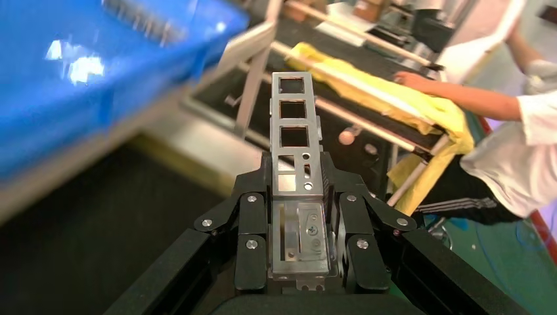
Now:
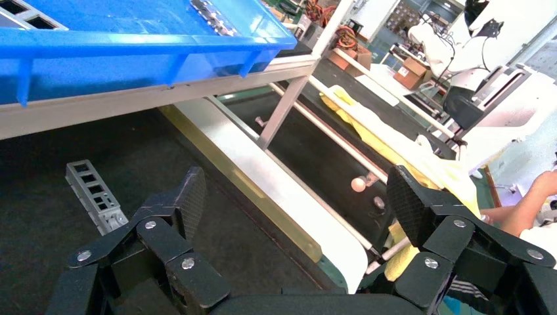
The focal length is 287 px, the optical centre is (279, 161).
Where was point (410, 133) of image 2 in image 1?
[386, 73]
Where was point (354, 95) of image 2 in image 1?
[319, 48]
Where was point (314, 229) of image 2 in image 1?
hidden
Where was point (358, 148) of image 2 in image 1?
[338, 104]
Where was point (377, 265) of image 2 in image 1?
hidden
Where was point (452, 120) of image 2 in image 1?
[422, 45]
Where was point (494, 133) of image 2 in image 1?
[467, 48]
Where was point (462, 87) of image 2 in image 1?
[427, 9]
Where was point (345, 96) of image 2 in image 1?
[312, 54]
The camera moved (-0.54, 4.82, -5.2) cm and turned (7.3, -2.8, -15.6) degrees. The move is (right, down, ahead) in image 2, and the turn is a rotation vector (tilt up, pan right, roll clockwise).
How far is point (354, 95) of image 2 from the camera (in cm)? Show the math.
Same point in image 1: (319, 48)
Lens distortion: small
With the camera's turn undone = (319, 48) rotated by (-7.3, 2.8, 15.6) degrees = (355, 103)
Shift in y = 103 − 95 = 8 px, too small to triangulate
Depth by eye ≈ 141.5 cm
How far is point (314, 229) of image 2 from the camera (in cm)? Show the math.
Same point in image 1: hidden, so can't triangulate
Depth by eye ≈ 61.6 cm
